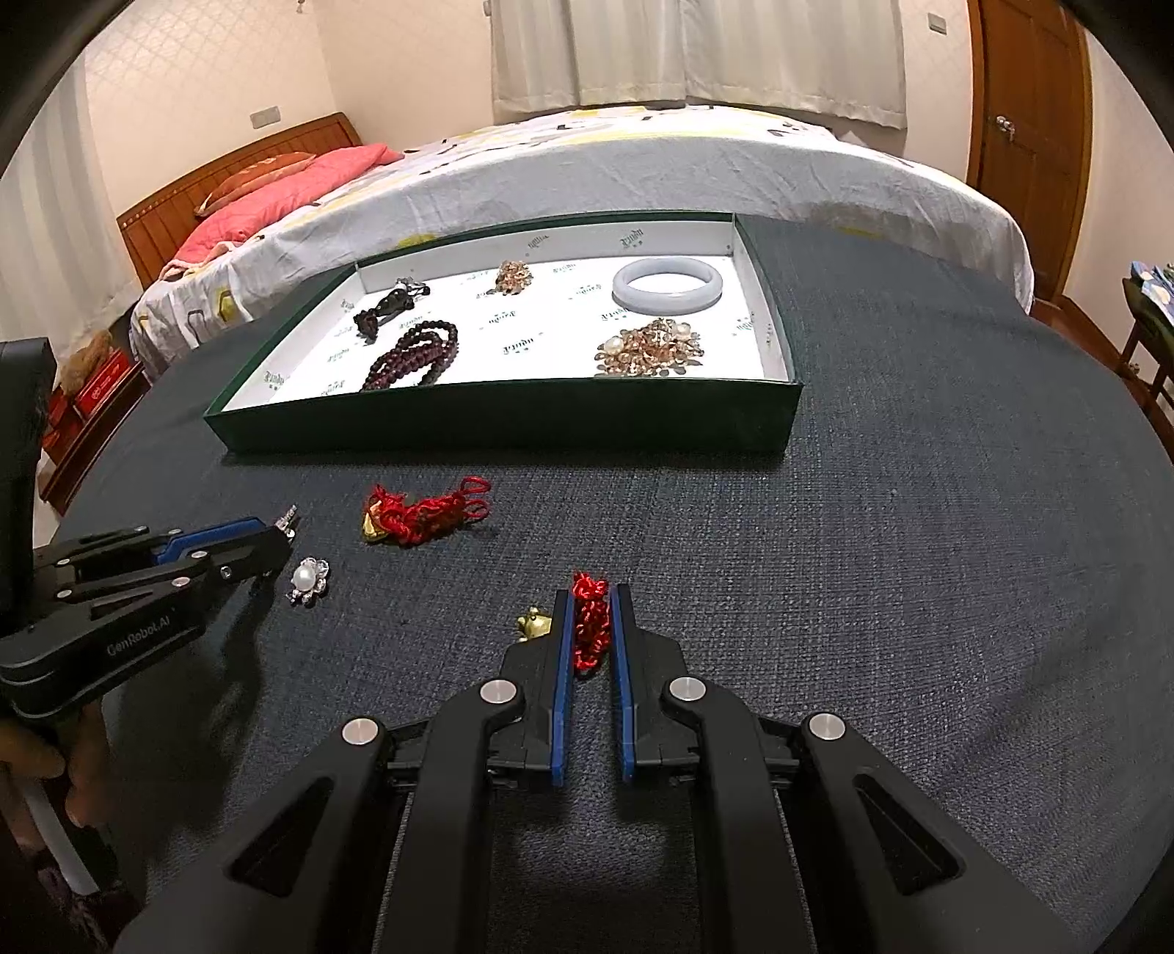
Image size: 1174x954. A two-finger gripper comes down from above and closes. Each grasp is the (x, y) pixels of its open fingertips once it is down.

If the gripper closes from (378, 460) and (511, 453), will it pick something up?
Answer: No

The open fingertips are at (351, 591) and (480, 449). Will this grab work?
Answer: No

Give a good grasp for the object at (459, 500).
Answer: [[360, 482], [484, 563]]

